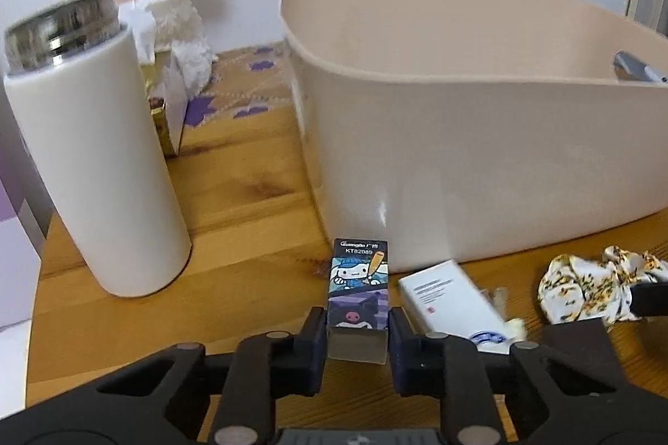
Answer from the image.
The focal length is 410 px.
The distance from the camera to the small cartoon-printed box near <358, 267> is 15.3 centimeters.
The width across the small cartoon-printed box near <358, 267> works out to 2.1 centimeters.
